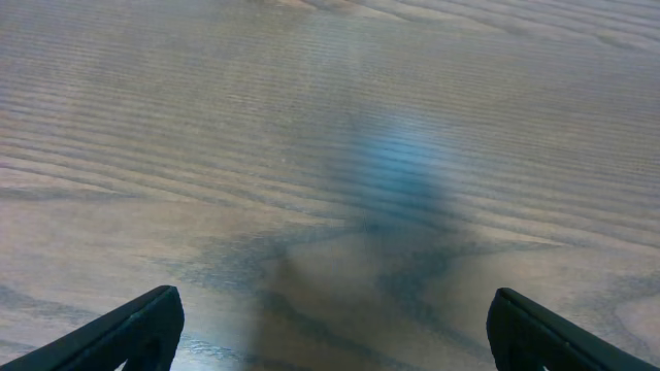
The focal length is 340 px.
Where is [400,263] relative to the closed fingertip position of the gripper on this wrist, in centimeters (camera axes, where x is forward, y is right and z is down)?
(9.4, 3.9, 1.0)

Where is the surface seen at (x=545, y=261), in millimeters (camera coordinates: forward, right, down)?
(194, 124, 44)

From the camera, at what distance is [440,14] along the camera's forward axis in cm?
28.1

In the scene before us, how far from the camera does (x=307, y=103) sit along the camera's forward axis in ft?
0.764

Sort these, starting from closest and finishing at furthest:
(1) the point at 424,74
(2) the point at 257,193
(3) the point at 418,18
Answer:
(2) the point at 257,193 → (1) the point at 424,74 → (3) the point at 418,18

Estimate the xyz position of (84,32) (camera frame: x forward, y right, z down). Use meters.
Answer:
(0.250, -0.188, -0.116)

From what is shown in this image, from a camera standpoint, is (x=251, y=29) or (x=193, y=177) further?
(x=251, y=29)

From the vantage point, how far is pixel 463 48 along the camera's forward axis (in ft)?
0.869

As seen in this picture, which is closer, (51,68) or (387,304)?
(387,304)

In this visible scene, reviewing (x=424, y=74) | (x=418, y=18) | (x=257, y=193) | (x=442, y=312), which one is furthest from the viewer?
(x=418, y=18)

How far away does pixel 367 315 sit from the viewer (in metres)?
0.176

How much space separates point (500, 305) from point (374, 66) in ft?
0.668

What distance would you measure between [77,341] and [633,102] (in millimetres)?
346

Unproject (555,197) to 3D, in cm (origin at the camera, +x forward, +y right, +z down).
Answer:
(21.2, 14.2, 0.7)

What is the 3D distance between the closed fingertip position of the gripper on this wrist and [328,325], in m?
0.087

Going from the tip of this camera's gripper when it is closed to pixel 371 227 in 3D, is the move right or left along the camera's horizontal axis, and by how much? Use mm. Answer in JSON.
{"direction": "right", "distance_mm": 24}

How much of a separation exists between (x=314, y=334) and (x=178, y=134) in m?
0.149

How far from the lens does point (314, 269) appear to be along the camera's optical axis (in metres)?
0.185

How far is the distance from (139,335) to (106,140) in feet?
0.591

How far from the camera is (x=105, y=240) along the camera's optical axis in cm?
18.6

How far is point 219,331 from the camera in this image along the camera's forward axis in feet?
0.556

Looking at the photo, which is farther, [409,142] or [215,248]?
[409,142]

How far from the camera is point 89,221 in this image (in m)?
0.189

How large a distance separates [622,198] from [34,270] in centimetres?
35.0

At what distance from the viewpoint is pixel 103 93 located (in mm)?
227

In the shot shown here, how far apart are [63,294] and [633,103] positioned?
15.52 inches

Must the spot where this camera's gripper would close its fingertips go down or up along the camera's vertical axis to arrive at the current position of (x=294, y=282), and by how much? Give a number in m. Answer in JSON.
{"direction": "down", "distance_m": 0.019}
